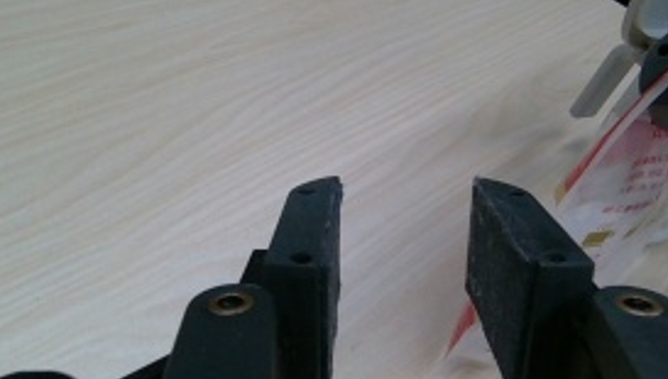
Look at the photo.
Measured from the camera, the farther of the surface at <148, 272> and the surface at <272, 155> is the surface at <272, 155>.
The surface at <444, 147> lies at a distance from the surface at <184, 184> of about 6.9 inches.
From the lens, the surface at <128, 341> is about 10.1 inches away.
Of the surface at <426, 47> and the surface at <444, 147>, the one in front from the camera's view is the surface at <444, 147>.
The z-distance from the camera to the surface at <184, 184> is 12.8 inches.
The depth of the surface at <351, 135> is 14.6 inches.
